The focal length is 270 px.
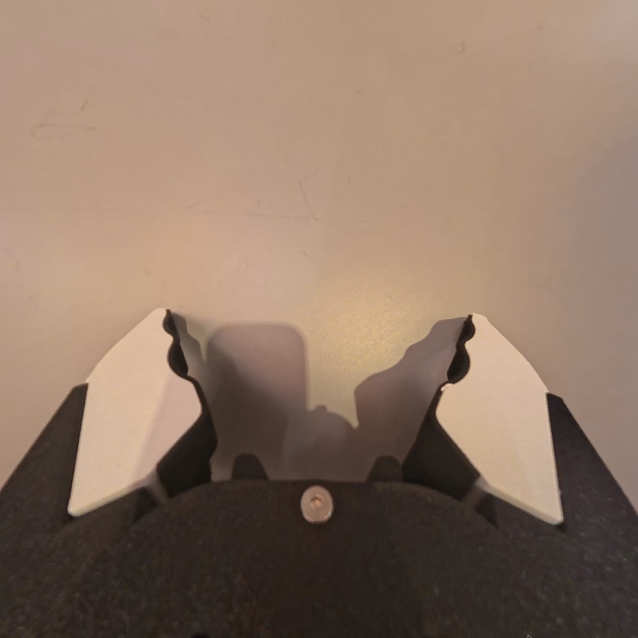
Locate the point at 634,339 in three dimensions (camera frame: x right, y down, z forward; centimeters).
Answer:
(15.7, 1.0, 13.3)

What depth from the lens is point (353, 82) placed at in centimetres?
14.7

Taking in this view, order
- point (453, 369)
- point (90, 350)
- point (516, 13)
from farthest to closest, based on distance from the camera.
point (516, 13), point (90, 350), point (453, 369)

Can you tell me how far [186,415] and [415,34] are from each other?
22.0 centimetres

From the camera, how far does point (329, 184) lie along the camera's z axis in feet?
0.46

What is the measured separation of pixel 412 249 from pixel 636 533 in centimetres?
11.7

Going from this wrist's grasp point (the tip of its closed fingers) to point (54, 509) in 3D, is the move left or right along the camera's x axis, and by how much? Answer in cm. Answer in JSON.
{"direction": "left", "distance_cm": 5.0}

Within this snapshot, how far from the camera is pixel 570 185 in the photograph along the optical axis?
0.464 feet

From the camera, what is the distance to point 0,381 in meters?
0.13

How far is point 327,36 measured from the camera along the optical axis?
0.15 meters

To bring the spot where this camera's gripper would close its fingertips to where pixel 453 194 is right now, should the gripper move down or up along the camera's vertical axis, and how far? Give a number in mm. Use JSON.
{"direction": "up", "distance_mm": 56}

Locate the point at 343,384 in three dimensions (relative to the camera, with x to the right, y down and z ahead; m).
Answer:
(0.012, 0.032, 0.131)

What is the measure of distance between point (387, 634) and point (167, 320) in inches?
4.32

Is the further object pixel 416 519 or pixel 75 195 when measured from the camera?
pixel 75 195

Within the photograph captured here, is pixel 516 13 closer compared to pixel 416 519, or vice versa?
pixel 416 519

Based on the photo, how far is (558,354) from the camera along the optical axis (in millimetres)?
132

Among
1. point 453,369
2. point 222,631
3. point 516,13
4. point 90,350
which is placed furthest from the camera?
point 516,13

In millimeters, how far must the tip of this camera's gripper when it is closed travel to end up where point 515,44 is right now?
181

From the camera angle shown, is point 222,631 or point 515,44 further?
point 515,44

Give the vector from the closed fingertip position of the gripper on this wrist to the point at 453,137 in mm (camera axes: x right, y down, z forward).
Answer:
(72, -88, 0)

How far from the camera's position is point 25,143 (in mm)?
142

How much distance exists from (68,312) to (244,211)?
0.10 m

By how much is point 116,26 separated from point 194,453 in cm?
22.8

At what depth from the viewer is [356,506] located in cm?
4.9

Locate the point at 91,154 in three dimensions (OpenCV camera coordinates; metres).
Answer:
(-0.120, -0.087, 0.141)

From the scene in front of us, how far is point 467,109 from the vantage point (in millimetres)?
146

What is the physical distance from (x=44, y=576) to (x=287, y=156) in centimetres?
16.5
